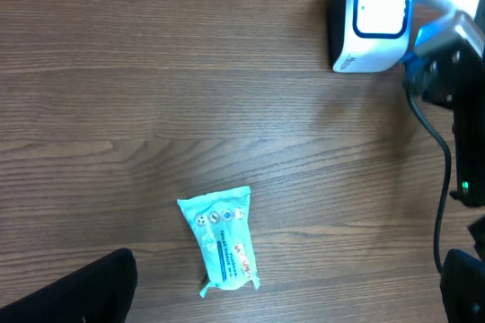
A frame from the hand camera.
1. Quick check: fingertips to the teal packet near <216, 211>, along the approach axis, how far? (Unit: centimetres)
21.8 centimetres
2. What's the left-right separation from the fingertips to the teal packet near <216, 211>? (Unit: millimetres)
left 83 millimetres
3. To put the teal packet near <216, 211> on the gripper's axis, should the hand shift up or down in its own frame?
down
